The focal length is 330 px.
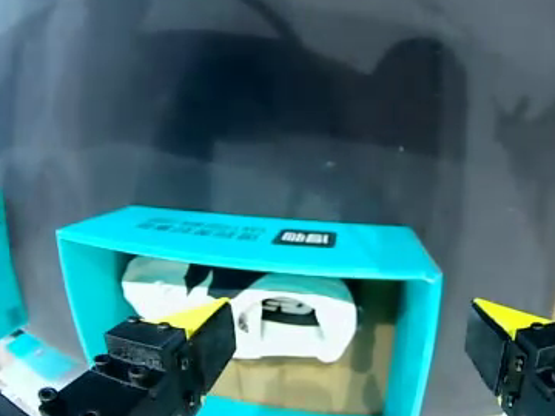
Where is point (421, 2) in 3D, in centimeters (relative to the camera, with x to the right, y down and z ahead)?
(15.6, -24.0, 29.6)

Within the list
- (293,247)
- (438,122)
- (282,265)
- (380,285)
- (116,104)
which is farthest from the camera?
(116,104)

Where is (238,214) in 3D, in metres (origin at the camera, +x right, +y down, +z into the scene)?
(-0.047, 0.009, 0.390)

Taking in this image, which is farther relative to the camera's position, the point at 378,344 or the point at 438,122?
the point at 378,344

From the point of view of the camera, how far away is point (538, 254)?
31.5 cm

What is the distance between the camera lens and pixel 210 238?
30.1 cm

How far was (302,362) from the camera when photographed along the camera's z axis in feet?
1.33

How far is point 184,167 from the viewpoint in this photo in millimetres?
396

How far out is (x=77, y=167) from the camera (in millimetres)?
442

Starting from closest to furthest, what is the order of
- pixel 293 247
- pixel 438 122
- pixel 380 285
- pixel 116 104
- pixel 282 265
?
pixel 282 265
pixel 293 247
pixel 438 122
pixel 380 285
pixel 116 104

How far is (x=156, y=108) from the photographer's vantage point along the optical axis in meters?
0.39

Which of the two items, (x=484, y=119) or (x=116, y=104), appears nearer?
(x=484, y=119)

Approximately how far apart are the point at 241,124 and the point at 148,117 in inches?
5.28

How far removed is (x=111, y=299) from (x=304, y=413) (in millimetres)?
311

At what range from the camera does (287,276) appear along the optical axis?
309 mm

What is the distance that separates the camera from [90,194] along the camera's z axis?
44.3 centimetres

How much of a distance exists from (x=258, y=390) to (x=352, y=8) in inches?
20.61

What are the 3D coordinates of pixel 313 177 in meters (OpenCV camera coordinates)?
(0.040, -0.033, 0.362)

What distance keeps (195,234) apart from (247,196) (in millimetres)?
95

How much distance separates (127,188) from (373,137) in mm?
332

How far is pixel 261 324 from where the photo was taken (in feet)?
1.02

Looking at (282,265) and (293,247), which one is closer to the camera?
(282,265)

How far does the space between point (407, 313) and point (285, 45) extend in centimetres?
32.6
